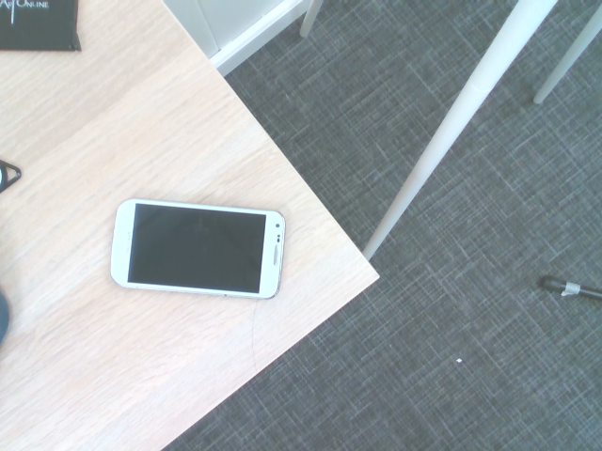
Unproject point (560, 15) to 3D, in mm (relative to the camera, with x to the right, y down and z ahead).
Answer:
(560, -445, 1249)

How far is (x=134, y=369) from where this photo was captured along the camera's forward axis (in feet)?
1.466

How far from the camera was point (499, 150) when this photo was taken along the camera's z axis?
1.231 meters

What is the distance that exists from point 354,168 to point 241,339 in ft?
2.754

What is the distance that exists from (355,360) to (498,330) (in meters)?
0.306

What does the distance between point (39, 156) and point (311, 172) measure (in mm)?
830

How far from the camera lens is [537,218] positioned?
4.013 ft

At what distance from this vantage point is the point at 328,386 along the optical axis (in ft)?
3.945

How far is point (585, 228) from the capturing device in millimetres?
1223

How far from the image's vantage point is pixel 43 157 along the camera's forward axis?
448 millimetres

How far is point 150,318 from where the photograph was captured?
44.9cm

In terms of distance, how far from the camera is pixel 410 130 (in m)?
1.248

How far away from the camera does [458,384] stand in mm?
1199

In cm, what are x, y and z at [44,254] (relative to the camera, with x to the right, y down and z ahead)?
(-20.2, 2.7, 45.2)

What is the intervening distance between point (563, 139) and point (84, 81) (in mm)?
1070

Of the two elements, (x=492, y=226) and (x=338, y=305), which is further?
(x=492, y=226)

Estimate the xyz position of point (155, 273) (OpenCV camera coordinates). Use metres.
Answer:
(-0.114, 0.042, 0.444)

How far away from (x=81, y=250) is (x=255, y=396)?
2.724ft

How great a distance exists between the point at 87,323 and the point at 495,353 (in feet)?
3.169

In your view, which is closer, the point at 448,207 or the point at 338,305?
the point at 338,305

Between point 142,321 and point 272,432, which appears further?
point 272,432
